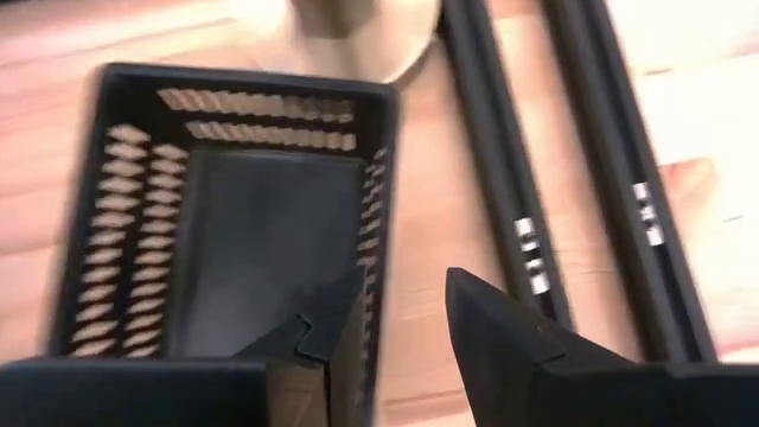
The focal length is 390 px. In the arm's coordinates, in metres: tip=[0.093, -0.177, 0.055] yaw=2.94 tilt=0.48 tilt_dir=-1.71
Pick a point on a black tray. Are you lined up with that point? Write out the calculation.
Black tray: pixel (225, 214)
Where the gripper would land: (403, 273)
Gap right in the image ≈ -0.086 m
Gap up in the image ≈ 0.027 m
Image right, in the arm's axes = (cos(yaw), sin(yaw)) = (cos(2.94), sin(2.94)) = (-0.980, 0.200)
Image up, in the arm's axes = (-sin(yaw), cos(yaw)) = (-0.200, -0.980)
Move = gap right × image right + gap up × image up = -0.086 × (-0.980, 0.200) + 0.027 × (-0.200, -0.980) = (0.079, -0.044) m
Goal = tip + move = (0.093, -0.177) + (0.079, -0.044) = (0.172, -0.221) m
Length of the move = √(0.079² + (-0.044)²) = 0.090 m
Lined up (within 0.02 m)? 0.090 ≥ 0.02, so no
